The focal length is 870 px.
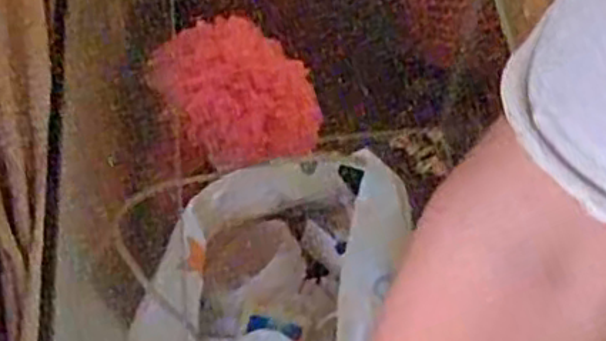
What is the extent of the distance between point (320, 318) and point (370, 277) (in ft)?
0.314

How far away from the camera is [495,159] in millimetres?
321

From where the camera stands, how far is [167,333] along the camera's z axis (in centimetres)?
61.6

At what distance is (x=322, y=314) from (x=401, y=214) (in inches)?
4.21

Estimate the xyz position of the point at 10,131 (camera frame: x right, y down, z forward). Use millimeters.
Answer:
(-195, -26, 575)

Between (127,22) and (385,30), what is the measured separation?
26.1 cm

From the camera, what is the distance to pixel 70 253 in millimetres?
582

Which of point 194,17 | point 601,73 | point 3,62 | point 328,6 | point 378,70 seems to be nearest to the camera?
point 601,73

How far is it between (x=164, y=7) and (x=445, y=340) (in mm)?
440

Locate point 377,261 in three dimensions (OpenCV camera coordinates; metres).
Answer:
(0.047, 0.058, 0.556)

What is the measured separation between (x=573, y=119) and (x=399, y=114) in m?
0.621

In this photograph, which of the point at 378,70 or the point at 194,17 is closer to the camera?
the point at 194,17

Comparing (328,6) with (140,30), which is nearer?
(140,30)

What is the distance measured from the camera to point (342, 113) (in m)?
0.876

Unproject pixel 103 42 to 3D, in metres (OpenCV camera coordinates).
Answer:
(-0.156, -0.100, 0.678)

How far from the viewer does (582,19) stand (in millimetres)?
275

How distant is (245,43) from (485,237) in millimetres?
474

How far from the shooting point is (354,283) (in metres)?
0.556

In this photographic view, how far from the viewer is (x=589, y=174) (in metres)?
0.279

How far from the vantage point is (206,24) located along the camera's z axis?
2.359 feet

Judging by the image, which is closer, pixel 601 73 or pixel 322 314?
pixel 601 73

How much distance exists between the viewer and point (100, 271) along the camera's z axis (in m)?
0.593

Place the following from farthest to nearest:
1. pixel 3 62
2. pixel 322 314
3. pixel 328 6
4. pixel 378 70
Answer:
pixel 378 70
pixel 328 6
pixel 322 314
pixel 3 62
